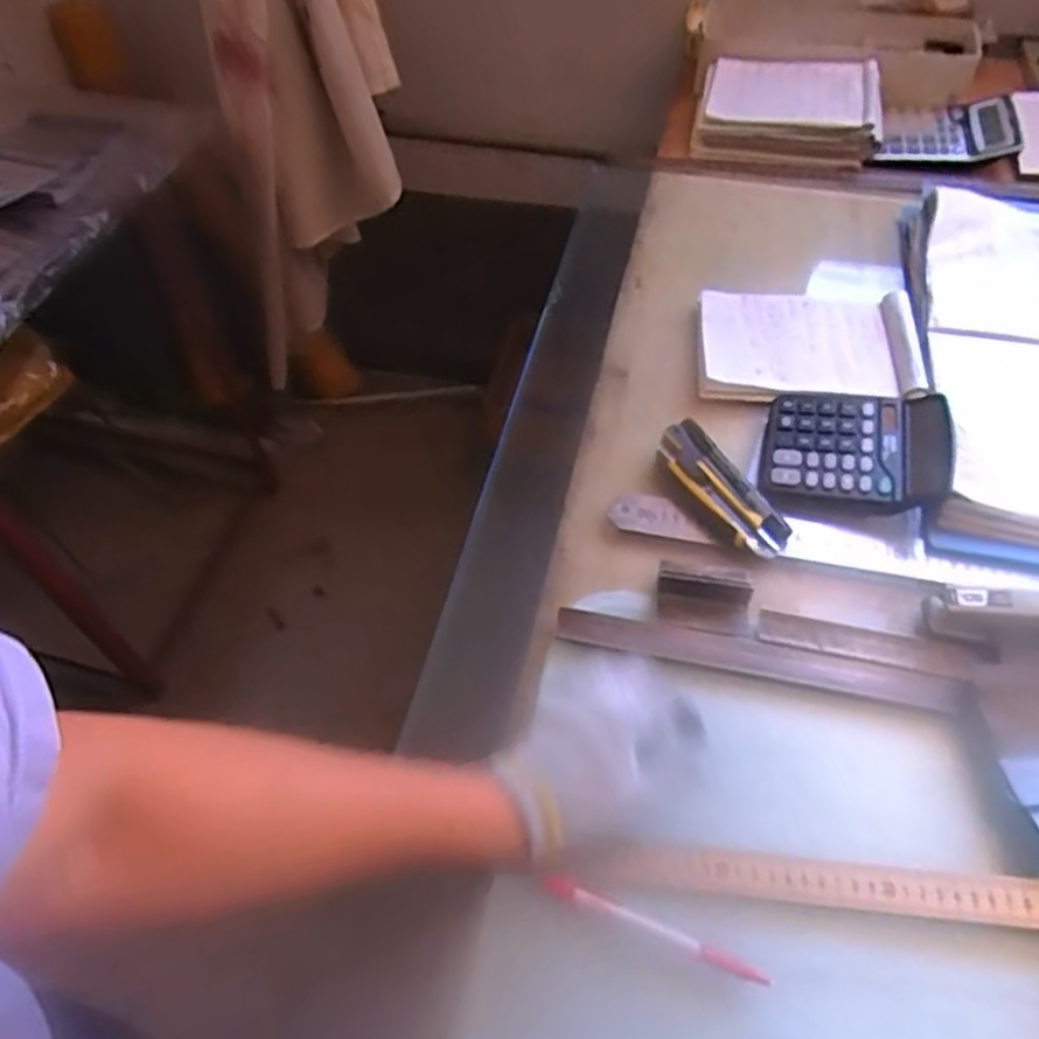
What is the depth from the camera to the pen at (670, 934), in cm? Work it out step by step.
Edge pixels: (542, 878), (767, 986)
Physical size across the view ≈ 14.9 cm
Size in pixels = √((767 - 542)² + (986 - 878)²) = 250 px
Focal length ≈ 800 px
Depth = focal length · physical size / size in pixels = 800 · 14.9 / 250 = 47.7 cm
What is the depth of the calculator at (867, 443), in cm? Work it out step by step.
Edge pixels: (760, 449), (954, 452)
Physical size across the view ≈ 16.5 cm
Size in pixels = √((954 - 760)² + (452 - 449)²) = 194 px
Depth = focal length · physical size / size in pixels = 800 · 16.5 / 194 = 68.0 cm
